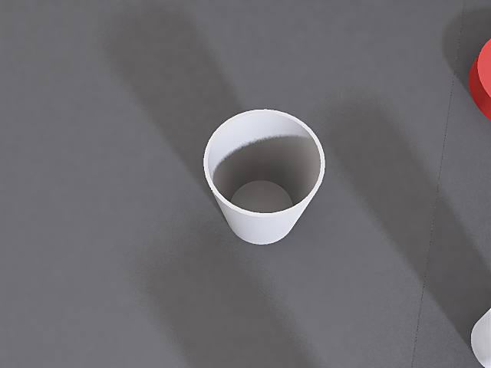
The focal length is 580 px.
pixel [489, 346] observed depth ... 42.1 cm
the cup at pixel [263, 172] distance to camera ... 50.8 cm
measured distance pixel [250, 233] to the cup at pixel [263, 172] ... 6.9 cm
pixel [301, 251] depth ... 49.4 cm
farther object (pixel [311, 152] | pixel [269, 192]) ... Pixel [269, 192]
camera depth of pixel [236, 220] ... 43.7 cm
pixel [294, 176] depth from viewpoint ... 48.6 cm
